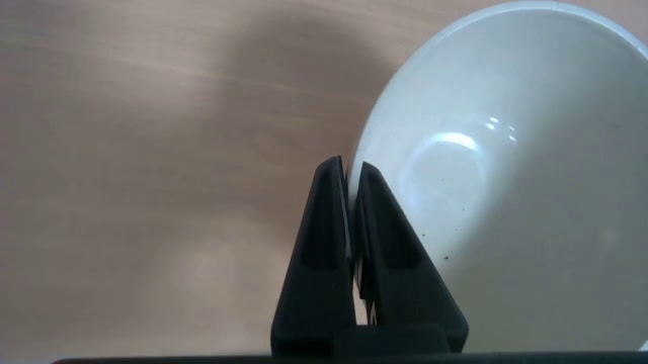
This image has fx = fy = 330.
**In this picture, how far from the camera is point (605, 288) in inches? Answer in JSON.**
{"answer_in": 5.5}

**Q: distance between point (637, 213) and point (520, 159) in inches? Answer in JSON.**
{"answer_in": 2.0}

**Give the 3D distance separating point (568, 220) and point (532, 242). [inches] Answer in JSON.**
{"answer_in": 0.8}

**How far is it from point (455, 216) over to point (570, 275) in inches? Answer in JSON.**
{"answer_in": 2.2}

